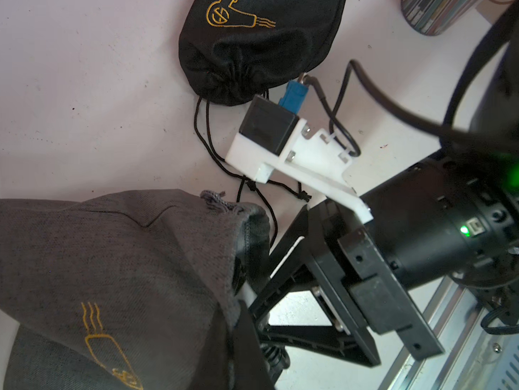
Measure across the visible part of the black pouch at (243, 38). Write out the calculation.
Actual size ≈ 16.7 cm
Edges: (179, 38), (333, 38)
Apparent size = 333 − 179 = 154 px
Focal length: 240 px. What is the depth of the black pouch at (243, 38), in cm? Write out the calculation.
Distance from the camera = focal length × actual size / apparent size = 240 × 16.7 / 154 = 26.0 cm
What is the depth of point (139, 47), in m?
0.284
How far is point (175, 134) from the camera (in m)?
0.270
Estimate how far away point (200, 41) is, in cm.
23.7
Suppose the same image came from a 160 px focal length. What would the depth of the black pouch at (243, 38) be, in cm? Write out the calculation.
Distance from the camera = focal length × actual size / apparent size = 160 × 16.7 / 154 = 17.4 cm
